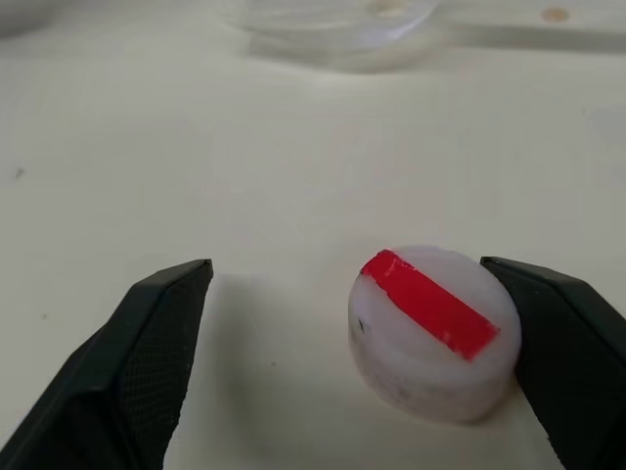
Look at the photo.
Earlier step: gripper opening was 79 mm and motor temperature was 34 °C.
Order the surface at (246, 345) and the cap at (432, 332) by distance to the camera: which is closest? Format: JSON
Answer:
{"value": "cap at (432, 332)"}
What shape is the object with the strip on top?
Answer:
It is a short, round cylinder.
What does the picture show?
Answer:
A small round whitish object with a red stripe sits on a pale surface between two black gripper fingers, with a blurry clear object behind.
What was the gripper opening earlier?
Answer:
79 mm
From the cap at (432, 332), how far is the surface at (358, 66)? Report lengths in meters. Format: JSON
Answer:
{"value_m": 0.133}
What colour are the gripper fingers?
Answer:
Black
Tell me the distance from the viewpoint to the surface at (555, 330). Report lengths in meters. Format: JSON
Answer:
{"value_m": 0.071}
